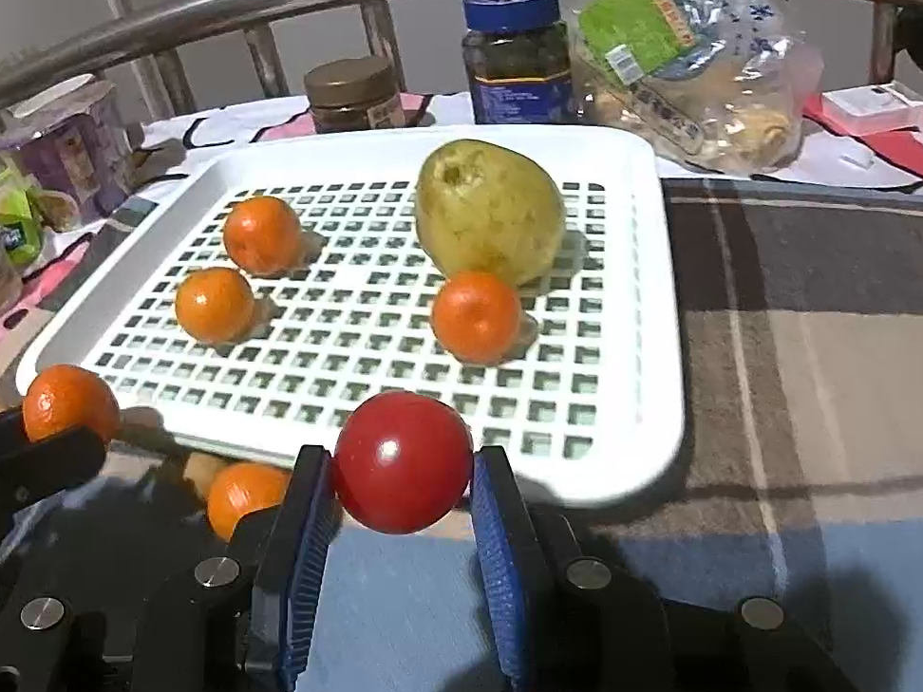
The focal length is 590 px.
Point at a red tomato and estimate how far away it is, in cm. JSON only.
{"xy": [402, 460], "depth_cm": 11.7}
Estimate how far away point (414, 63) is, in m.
1.581
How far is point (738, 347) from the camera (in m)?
0.231
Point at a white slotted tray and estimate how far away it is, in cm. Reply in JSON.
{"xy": [587, 414], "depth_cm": 21.5}
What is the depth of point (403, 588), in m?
0.187
